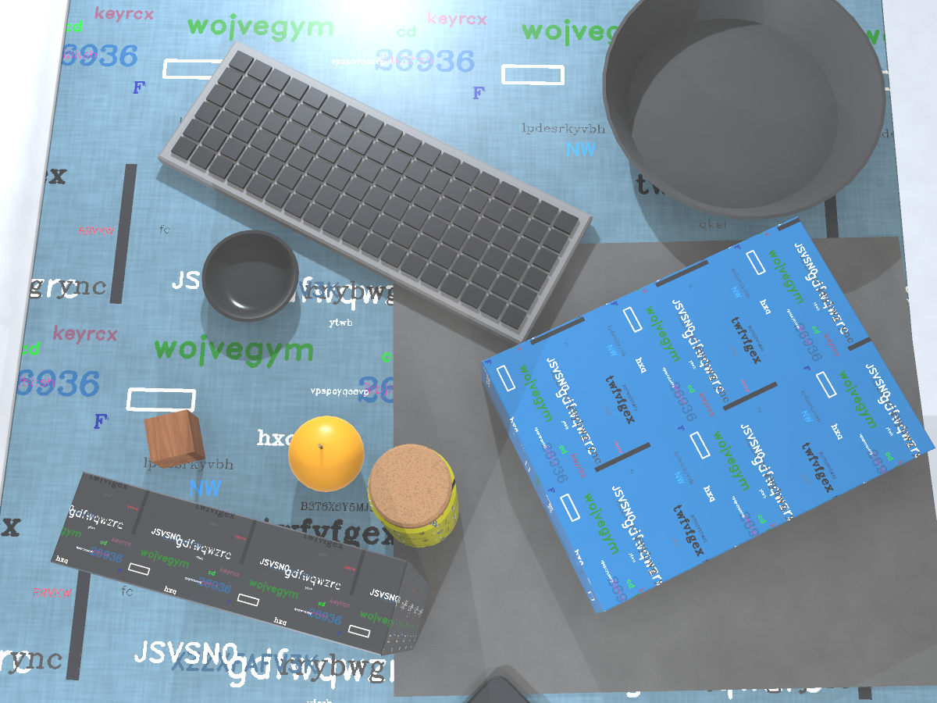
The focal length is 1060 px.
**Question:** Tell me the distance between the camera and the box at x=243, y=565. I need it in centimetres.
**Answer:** 56.6 cm

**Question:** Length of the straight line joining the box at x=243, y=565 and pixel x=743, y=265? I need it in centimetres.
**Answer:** 47.3 cm

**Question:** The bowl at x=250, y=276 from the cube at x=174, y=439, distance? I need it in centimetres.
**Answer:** 15.6 cm

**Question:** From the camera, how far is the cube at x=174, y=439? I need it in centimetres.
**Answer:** 83.6 cm

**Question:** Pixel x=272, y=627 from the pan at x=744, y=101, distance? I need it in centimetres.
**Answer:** 60.2 cm

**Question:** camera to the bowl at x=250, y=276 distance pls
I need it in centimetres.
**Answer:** 90.3 cm

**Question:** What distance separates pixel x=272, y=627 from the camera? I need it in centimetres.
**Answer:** 83.2 cm

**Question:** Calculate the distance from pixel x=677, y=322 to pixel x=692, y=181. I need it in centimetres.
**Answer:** 15.9 cm

